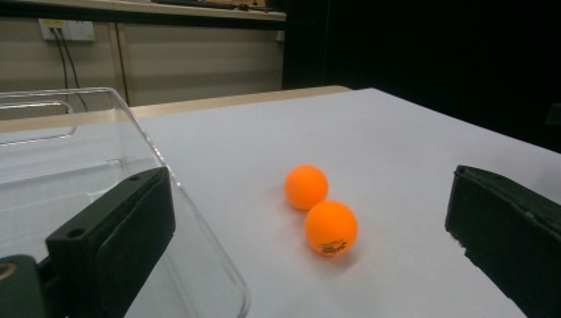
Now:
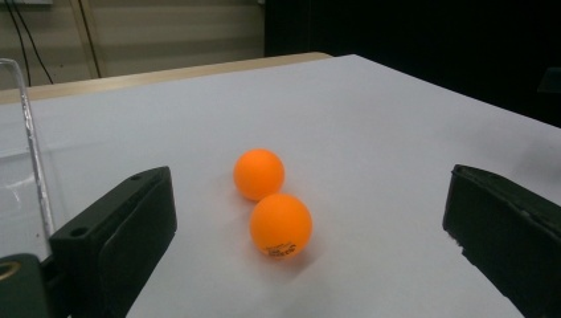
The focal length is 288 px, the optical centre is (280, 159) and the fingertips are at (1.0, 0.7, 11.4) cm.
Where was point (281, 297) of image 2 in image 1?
[333, 287]
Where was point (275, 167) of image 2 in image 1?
[321, 180]
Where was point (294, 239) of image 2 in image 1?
[345, 237]
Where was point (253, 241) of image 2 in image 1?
[307, 240]
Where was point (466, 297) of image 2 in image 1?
[493, 296]
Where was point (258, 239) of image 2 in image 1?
[313, 237]
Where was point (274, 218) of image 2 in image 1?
[327, 220]
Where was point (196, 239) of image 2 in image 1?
[254, 239]
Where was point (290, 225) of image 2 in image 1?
[340, 226]
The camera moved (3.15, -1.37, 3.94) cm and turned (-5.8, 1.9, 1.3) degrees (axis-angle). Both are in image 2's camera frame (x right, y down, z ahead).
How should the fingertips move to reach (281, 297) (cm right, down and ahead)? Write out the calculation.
Match in image 1: (333, 287)
Lens distortion: small
Corrected for the turn = (333, 287) rotated by (5.8, -1.9, -1.3) degrees = (324, 252)
Shift in y = 252 - 297 = -45 px
Pixels from centre = 252 - 159 = 93 px
Depth = (focal length * move down - pixels from centre * move ahead) / shift = (288 * (-1.37) - 93 * 3.94) / (-45) = (-394.56 - 366.42) / (-45) = -760.98 / (-45) = 16.9 cm
Right of the camera = (x - centre x) * depth / focal length = (281 - 280) * 16.9 / 288 = 0.1 cm
Down from the camera = (y - centre y) * depth / focal length = (297 - 159) * 16.9 / 288 = 8.1 cm
Offset = (right, down, depth) - fingertips = (0.1, 8.1, 16.9) - (1.0, 0.7, 11.4) = (-0.9, 7.4, 5.5) cm
Between the fingers? no
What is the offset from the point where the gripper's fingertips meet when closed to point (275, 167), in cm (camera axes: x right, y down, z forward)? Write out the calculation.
Match in image 1: (321, 180)
Lens distortion: small
Corrected for the turn = (321, 180) rotated by (5.8, -1.9, -1.3) degrees = (311, 150)
Shift in x = 311 - 275 = 36 px
Pixels from centre = 311 - 280 = 31 px
Depth = (focal length * move right - pixels from centre * move ahead) / shift = (288 * 3.15 - 31 * 3.94) / 36 = (907.2 - 122.14) / 36 = 785.06 / 36 = 21.8 cm
Right of the camera = (x - centre x) * depth / focal length = (275 - 280) * 21.8 / 288 = -0.4 cm
Down from the camera = (y - centre y) * depth / focal length = (167 - 159) * 21.8 / 288 = 0.6 cm
Offset = (right, down, depth) - fingertips = (-0.4, 0.6, 21.8) - (1.0, 0.7, 11.4) = (-1.4, -0.1, 10.4) cm
Between the fingers? no
